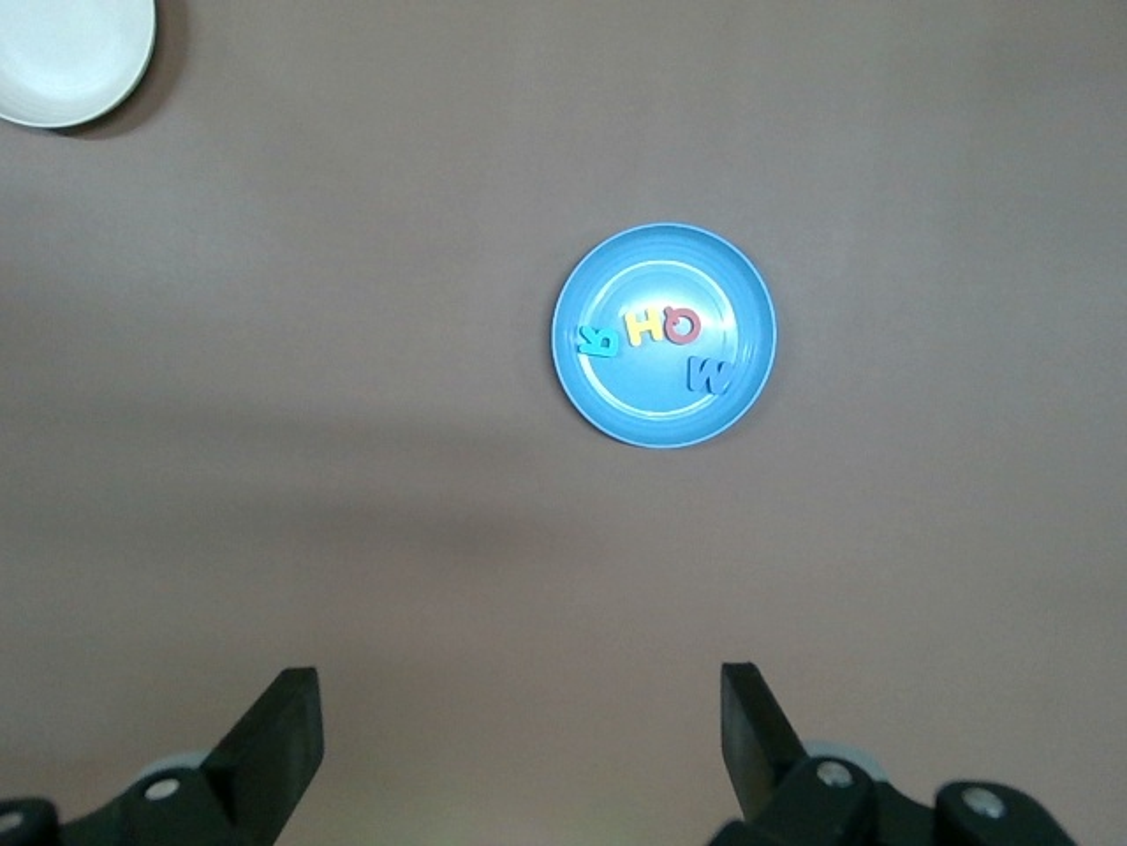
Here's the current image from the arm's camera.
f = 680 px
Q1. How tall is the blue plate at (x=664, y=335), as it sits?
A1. 1.7 cm.

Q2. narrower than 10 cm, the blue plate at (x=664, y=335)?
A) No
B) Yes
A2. A) No

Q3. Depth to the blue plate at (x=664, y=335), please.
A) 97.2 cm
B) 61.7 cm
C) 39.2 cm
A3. B) 61.7 cm

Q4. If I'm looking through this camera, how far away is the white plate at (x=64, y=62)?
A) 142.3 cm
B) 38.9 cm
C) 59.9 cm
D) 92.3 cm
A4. C) 59.9 cm

